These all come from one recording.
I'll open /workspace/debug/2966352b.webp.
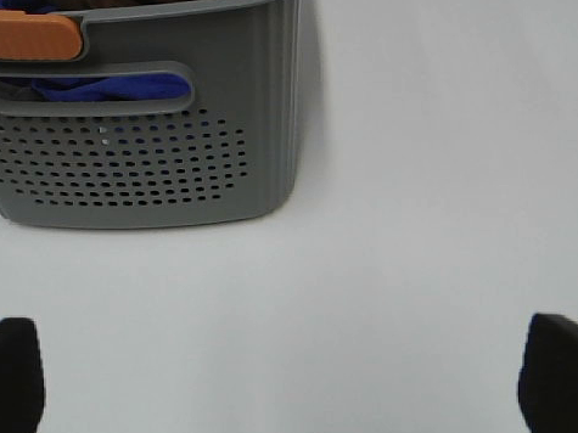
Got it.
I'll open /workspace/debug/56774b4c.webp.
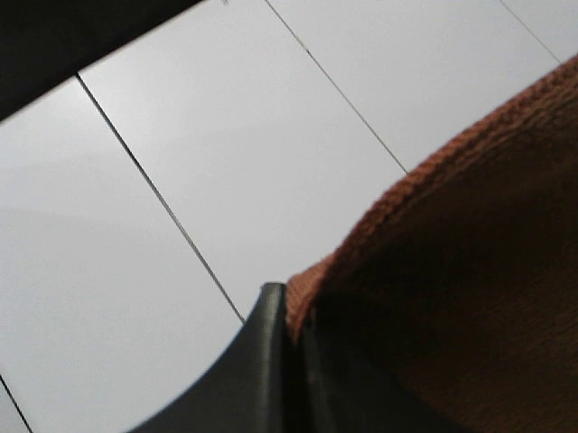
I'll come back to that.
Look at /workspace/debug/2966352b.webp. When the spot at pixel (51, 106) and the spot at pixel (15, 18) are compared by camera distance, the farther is the spot at pixel (51, 106).
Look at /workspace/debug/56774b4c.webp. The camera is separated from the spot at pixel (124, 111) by 80.1 centimetres.
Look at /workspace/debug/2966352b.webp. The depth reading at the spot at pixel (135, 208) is 42.2 centimetres.
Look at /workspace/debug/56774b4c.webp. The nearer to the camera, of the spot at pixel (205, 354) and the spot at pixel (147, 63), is the spot at pixel (205, 354).
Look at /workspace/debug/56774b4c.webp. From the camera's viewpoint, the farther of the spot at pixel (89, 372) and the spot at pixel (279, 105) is the spot at pixel (279, 105).
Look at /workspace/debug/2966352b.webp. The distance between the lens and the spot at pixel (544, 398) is 11.4 centimetres.
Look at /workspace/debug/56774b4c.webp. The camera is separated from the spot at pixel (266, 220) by 76.1 centimetres.
